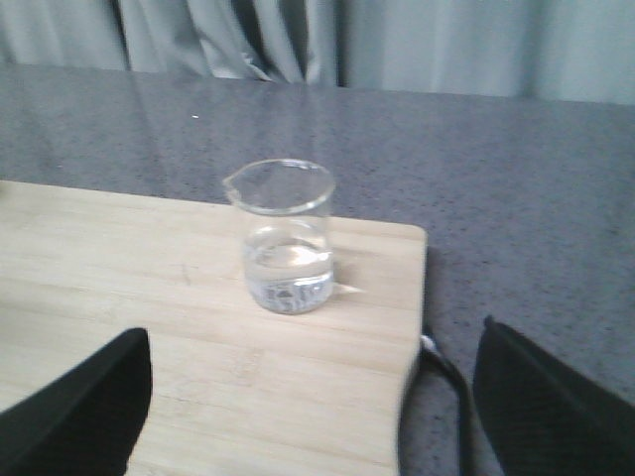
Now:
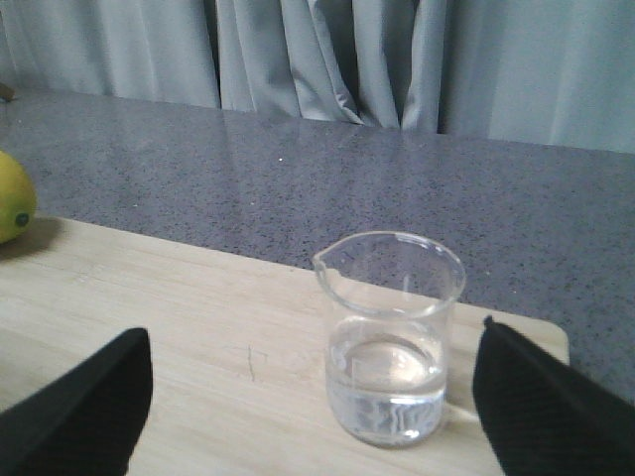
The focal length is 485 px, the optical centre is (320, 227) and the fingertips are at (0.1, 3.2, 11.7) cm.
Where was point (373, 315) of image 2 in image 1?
[271, 217]
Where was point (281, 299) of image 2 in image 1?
[206, 228]
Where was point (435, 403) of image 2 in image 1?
[324, 282]
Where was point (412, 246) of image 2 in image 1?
[296, 168]
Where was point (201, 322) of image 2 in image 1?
[140, 250]
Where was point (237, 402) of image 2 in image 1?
[177, 299]
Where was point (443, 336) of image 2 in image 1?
[324, 233]
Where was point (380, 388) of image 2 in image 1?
[284, 272]
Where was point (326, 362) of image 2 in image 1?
[244, 264]
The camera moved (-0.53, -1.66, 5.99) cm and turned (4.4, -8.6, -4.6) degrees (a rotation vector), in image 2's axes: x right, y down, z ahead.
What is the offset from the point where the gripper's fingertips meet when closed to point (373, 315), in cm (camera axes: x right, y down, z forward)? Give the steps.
Same point in image 1: (271, 217)
Lens distortion: small
Without the rotation = (271, 217) rotated by (-4.4, 8.6, 4.6) degrees = (343, 253)
Shift in y = 253 - 315 = -62 px
Pixels from centre = 253 - 227 = 26 px
Depth = (focal length × move down - pixels from centre × move ahead) / shift = (485 × (-1.66) - 26 × 5.99) / (-62) = (-805.1 - 155.74) / (-62) = -960.84 / (-62) = 15.5 cm
Right of the camera = (x - centre x) × depth / focal length = (373 - 320) × 15.5 / 485 = 1.7 cm
Down from the camera = (y - centre y) × depth / focal length = (315 - 227) × 15.5 / 485 = 2.8 cm
From the fingertips = (right, down, depth) - fingertips = (1.7, 2.8, 15.5) - (0.1, 3.2, 11.7) = (1.6, -0.4, 3.8) cm
If I closed now, would that point be between the fingertips? no
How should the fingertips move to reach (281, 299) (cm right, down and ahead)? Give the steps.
Same point in image 1: (206, 228)
Lens distortion: small
Without the rotation = (206, 228) rotated by (-4.4, 8.6, 4.6) degrees = (279, 259)
Shift in y = 259 - 299 = -40 px
Pixels from centre = 259 - 227 = 32 px
Depth = (focal length × move down - pixels from centre × move ahead) / shift = (485 × (-1.66) - 32 × 5.99) / (-40) = (-805.1 - 191.68) / (-40) = -996.78 / (-40) = 24.9 cm
Right of the camera = (x - centre x) × depth / focal length = (281 - 320) × 24.9 / 485 = -2.0 cm
Down from the camera = (y - centre y) × depth / focal length = (299 - 227) × 24.9 / 485 = 3.7 cm
From the fingertips = (right, down, depth) - fingertips = (-2.0, 3.7, 24.9) - (0.1, 3.2, 11.7) = (-2.1, 0.5, 13.2) cm
If I closed now, would that point be between the fingertips? no
